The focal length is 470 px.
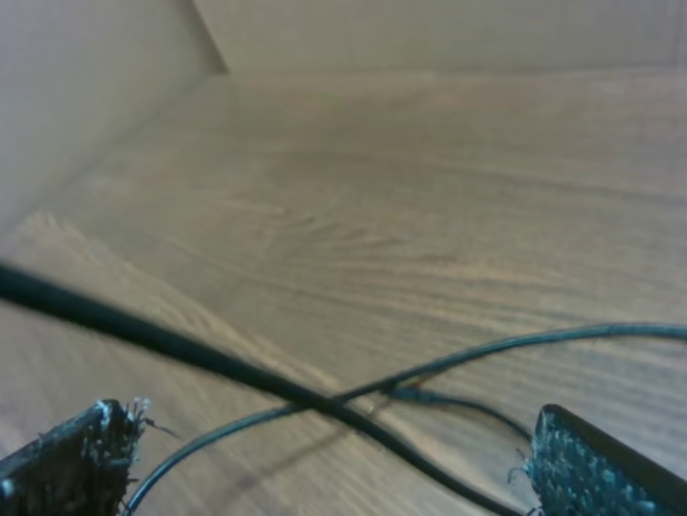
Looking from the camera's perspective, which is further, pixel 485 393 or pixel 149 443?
pixel 149 443

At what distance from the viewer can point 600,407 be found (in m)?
0.225

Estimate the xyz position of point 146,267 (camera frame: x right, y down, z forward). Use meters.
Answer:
(-0.200, 0.009, 0.469)

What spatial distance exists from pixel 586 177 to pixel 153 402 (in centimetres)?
35.4

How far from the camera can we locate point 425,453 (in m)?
0.241

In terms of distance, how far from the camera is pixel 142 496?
0.283 m

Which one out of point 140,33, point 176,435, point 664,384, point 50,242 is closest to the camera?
point 664,384

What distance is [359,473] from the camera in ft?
0.806

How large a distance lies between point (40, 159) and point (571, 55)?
2.470 ft

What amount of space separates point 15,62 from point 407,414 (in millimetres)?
758

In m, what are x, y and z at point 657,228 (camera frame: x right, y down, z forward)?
(0.192, -0.018, 0.283)

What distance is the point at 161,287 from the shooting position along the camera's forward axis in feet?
1.424

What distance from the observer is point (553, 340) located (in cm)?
25.8

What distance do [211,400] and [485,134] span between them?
31.9cm

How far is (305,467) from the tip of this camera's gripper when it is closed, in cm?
18.4

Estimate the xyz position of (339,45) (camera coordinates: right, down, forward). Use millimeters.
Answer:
(-5, -283, 614)

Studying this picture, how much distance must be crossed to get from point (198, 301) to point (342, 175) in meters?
0.181

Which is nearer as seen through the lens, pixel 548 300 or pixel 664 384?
pixel 664 384

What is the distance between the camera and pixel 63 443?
0.071 m

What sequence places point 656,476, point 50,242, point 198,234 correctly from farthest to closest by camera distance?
point 50,242, point 198,234, point 656,476

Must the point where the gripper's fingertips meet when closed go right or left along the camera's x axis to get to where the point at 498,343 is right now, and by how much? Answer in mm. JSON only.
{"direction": "right", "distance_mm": 91}

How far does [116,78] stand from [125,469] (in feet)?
2.759

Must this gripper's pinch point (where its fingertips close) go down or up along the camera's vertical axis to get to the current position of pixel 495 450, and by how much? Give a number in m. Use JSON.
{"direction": "down", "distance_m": 0.061}

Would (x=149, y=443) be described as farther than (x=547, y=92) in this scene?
No

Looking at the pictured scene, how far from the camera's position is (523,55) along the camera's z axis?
0.468m

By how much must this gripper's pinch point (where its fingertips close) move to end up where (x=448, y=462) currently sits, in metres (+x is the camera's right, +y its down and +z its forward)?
(0.054, 0.068, 0.139)

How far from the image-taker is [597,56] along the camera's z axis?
0.426 meters
